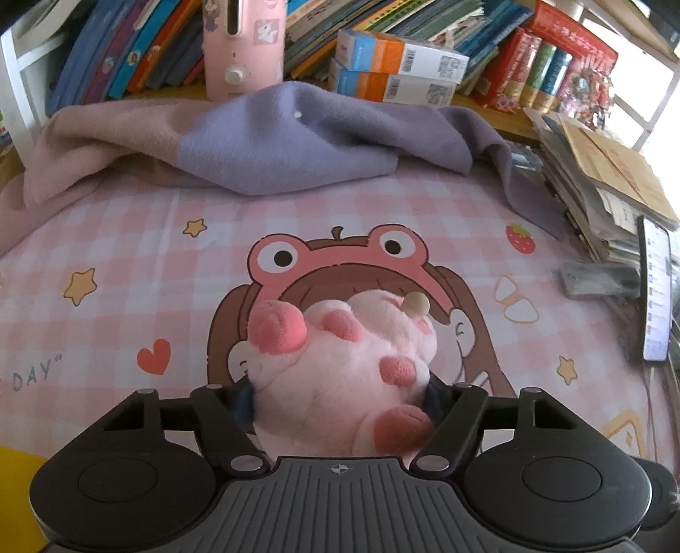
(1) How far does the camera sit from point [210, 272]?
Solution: ~0.213 metres.
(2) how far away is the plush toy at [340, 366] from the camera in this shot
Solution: ~0.110 metres.
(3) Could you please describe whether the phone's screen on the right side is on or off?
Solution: The phone's screen is on, showing a bright display.
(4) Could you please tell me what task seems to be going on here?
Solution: It looks like a soft toy is being picked up or set down on a surface covered with checked cloth.
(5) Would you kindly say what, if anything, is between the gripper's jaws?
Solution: A pink plush toy with darker pink patches is between the gripper's jaws.
